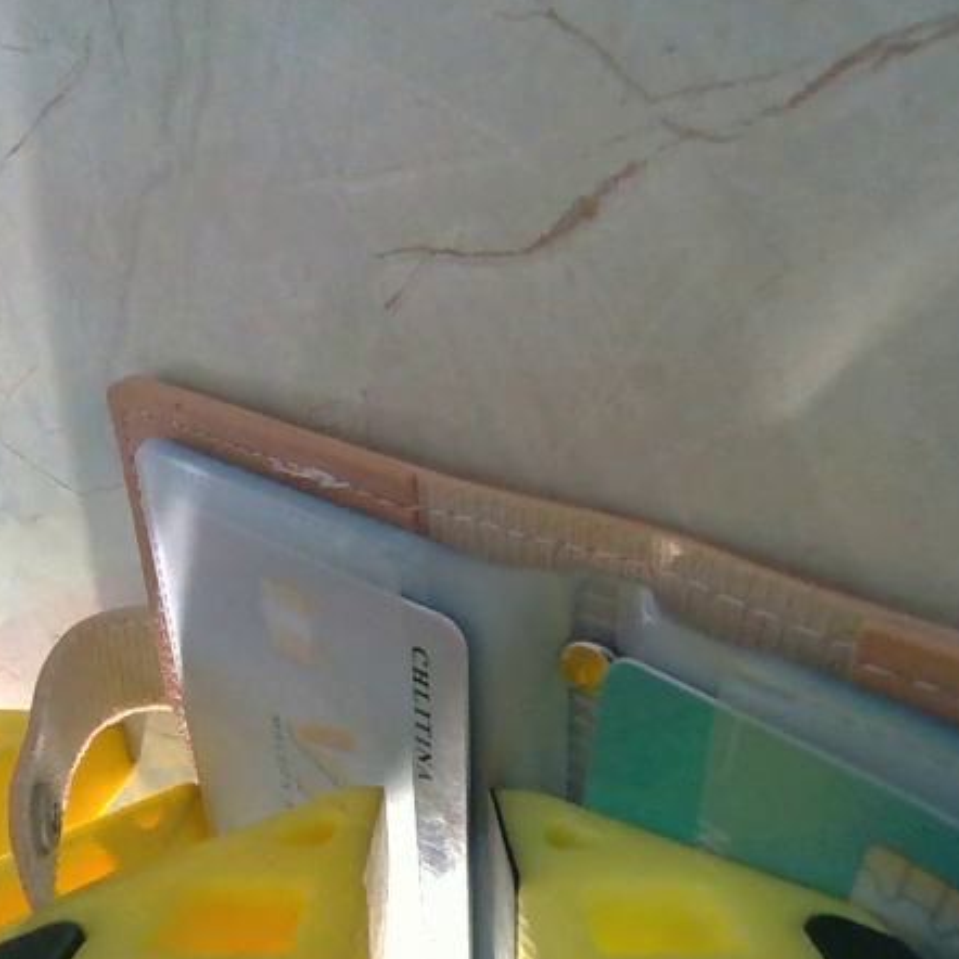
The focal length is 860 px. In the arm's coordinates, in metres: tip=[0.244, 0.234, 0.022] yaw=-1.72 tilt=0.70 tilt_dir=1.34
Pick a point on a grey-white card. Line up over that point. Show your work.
Grey-white card: pixel (317, 682)
Spot straight below the gripper: (460, 813)
Gap right in the picture ≈ -0.022 m
Gap up in the picture ≈ 0.008 m
Picture right, in the arm's axes = (cos(yaw), sin(yaw)) = (cos(-1.72), sin(-1.72)) = (-0.149, -0.989)
Picture up, in the arm's axes = (-sin(yaw), cos(yaw)) = (0.989, -0.149)
Move = gap right · picture right + gap up · picture up = -0.022 · (-0.149, -0.989) + 0.008 · (0.989, -0.149) = (0.011, 0.021) m
New position = tip + move = (0.244, 0.234) + (0.011, 0.021) = (0.255, 0.255) m
Distance to move = √(0.011² + 0.021²) = 0.024 m
Lined up to begin with (within 0.02 m)? 0.024 ≥ 0.02, so no
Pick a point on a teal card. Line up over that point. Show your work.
Teal card: pixel (762, 821)
Spot straight below the gripper: (460, 813)
Gap right in the picture ≈ 0.032 m
Gap up in the picture ≈ 0.017 m
Picture right, in the arm's axes = (cos(yaw), sin(yaw)) = (cos(-1.72), sin(-1.72)) = (-0.149, -0.989)
Picture up, in the arm's axes = (-sin(yaw), cos(yaw)) = (0.989, -0.149)
Move = gap right · picture right + gap up · picture up = 0.032 · (-0.149, -0.989) + 0.017 · (0.989, -0.149) = (0.012, -0.034) m
New position = tip + move = (0.244, 0.234) + (0.012, -0.034) = (0.256, 0.200) m
Distance to move = √(0.012² + (-0.034)²) = 0.036 m
Lined up to begin with (within 0.02 m)? 0.036 ≥ 0.02, so no
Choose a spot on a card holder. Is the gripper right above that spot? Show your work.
Card holder: pixel (265, 441)
Spot straight below the gripper: (460, 813)
Gap right in the picture ≈ -0.033 m
Gap up in the picture ≈ 0.037 m
Picture right, in the arm's axes = (cos(yaw), sin(yaw)) = (cos(-1.72), sin(-1.72)) = (-0.149, -0.989)
Picture up, in the arm's axes = (-sin(yaw), cos(yaw)) = (0.989, -0.149)
Move = gap right · picture right + gap up · picture up = -0.033 · (-0.149, -0.989) + 0.037 · (0.989, -0.149) = (0.042, 0.027) m
New position = tip + move = (0.244, 0.234) + (0.042, 0.027) = (0.286, 0.261) m
Distance to move = √(0.042² + 0.027²) = 0.050 m
Lined up (within 0.02 m)? 0.050 ≥ 0.02, so no
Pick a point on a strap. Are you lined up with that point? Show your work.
Strap: pixel (70, 727)
Spot straight below the gripper: (460, 813)
Gap right in the picture ≈ -0.073 m
Gap up in the picture ≈ -0.018 m (measured parallel to the ground, though from here the point appears above the landing spot)
Picture right, in the arm's axes = (cos(yaw), sin(yaw)) = (cos(-1.72), sin(-1.72)) = (-0.149, -0.989)
Picture up, in the arm's axes = (-sin(yaw), cos(yaw)) = (0.989, -0.149)
Move = gap right · picture right + gap up · picture up = -0.073 · (-0.149, -0.989) + (-0.018) · (0.989, -0.149) = (-0.007, 0.075) m
New position = tip + move = (0.244, 0.234) + (-0.007, 0.075) = (0.237, 0.309) m
Distance to move = √((-0.007)² + 0.075²) = 0.075 m
Lined up (within 0.02 m)? 0.075 ≥ 0.02, so no
